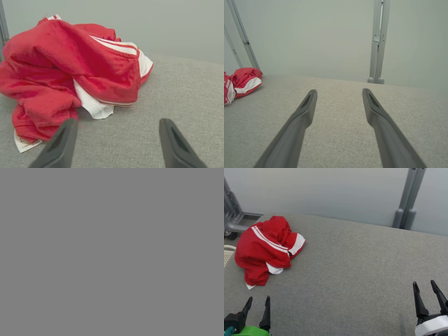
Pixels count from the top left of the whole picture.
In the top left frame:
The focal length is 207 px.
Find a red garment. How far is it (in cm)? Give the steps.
Position in the image: (66, 70)
Edge pixels: (48, 17), (86, 110)
Size in the image = √((86 − 48)² + (110 − 17)²) = 100 px
Actual size ≈ 12.2 cm
Distance from the camera = focal length × actual size / size in the image = 207 × 12.2 / 100 = 25.3 cm
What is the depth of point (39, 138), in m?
0.23
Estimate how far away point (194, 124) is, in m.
0.27
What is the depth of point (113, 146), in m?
0.23
